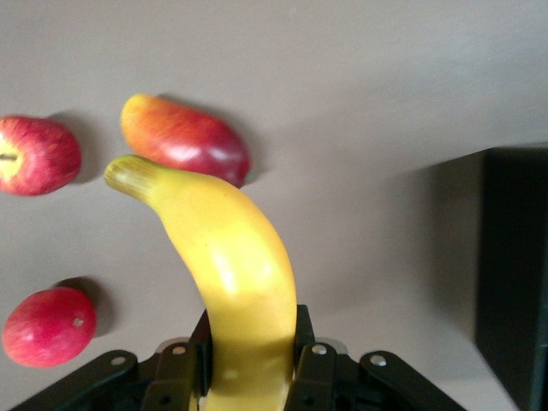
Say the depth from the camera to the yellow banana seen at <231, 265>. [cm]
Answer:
12.2 cm
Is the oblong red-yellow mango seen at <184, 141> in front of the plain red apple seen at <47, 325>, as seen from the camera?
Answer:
yes
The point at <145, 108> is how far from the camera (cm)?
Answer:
27.3 cm
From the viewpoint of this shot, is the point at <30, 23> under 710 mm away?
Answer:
yes
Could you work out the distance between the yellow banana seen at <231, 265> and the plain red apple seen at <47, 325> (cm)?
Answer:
28.8 cm
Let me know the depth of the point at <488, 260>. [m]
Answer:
0.321 m
